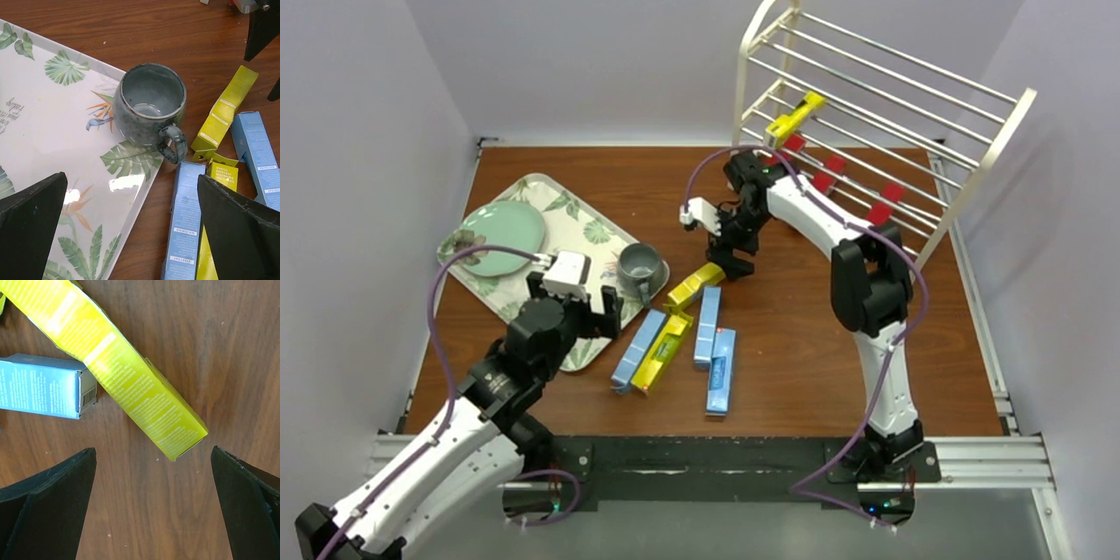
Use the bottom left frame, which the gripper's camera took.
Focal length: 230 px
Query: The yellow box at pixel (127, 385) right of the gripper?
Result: No
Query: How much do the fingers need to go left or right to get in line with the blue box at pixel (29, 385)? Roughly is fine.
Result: Left by 8 cm
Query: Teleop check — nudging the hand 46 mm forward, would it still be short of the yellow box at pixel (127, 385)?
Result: No
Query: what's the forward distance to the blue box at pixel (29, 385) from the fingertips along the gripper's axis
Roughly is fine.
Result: 3 cm
